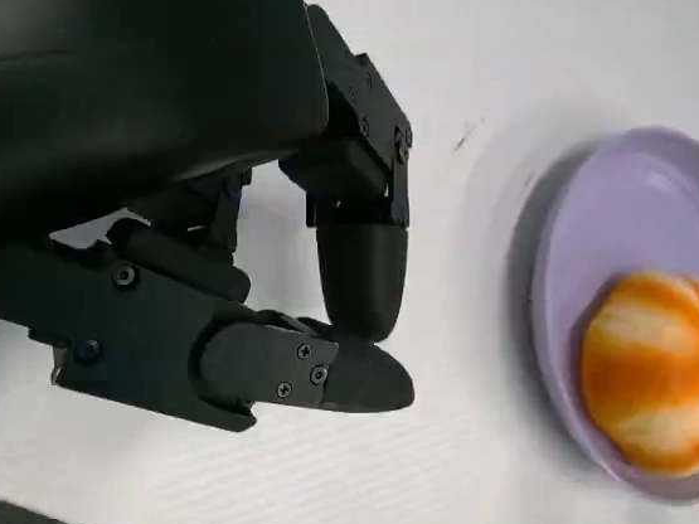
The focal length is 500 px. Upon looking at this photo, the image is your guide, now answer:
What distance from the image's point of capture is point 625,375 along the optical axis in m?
0.24

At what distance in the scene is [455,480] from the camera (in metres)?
0.23

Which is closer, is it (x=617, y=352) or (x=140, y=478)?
(x=140, y=478)

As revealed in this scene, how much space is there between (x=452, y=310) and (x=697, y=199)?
0.19 meters

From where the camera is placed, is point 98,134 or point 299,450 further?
point 299,450

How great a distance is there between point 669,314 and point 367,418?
159 mm

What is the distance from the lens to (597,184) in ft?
0.90

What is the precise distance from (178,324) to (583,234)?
243mm

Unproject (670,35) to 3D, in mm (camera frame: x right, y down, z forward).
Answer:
(207, -147, 323)

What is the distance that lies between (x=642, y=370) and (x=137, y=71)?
25.5 centimetres

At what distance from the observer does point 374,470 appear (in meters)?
0.21

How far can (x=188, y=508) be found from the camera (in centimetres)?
18.1

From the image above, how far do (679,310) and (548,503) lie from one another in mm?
117

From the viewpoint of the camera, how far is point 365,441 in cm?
21.3

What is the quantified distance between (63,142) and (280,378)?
0.195 feet

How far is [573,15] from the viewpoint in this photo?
0.939 feet

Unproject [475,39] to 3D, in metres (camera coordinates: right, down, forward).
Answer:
(0.064, -0.114, 0.254)

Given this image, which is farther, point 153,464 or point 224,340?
point 153,464

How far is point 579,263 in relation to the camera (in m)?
0.27

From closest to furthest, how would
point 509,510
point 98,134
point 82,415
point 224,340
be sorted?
point 98,134 → point 224,340 → point 82,415 → point 509,510

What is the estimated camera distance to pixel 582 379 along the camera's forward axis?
0.853 feet

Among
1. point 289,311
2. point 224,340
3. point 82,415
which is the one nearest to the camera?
point 224,340

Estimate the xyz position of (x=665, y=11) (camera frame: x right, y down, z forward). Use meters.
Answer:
(0.203, -0.162, 0.322)
